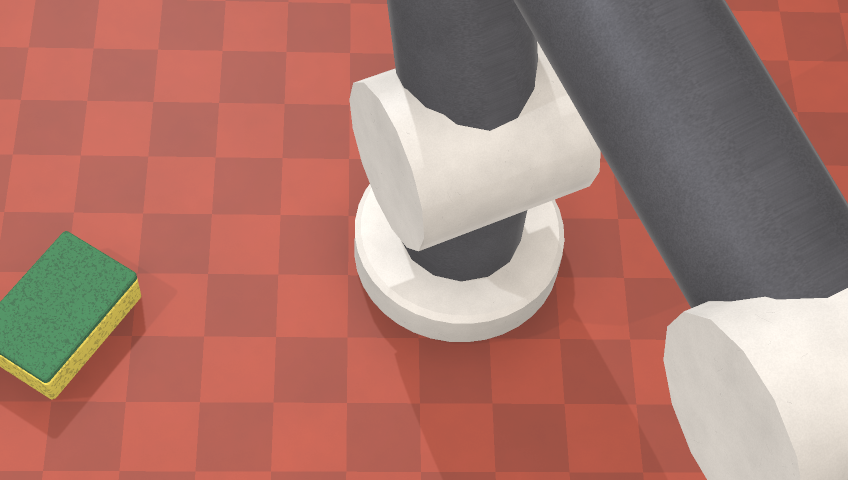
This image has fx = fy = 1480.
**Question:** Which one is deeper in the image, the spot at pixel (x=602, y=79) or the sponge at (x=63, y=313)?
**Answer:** The sponge at (x=63, y=313)

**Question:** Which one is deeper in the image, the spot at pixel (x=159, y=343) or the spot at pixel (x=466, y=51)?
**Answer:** The spot at pixel (x=159, y=343)

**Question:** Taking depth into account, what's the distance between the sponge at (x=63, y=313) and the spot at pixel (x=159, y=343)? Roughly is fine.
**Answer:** 7cm

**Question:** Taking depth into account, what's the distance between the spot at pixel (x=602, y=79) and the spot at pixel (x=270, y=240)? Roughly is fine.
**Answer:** 42cm

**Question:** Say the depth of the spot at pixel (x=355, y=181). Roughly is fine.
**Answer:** 106cm

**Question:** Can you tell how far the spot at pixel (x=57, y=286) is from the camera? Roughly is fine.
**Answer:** 97cm

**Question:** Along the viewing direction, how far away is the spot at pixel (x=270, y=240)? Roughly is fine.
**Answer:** 103cm

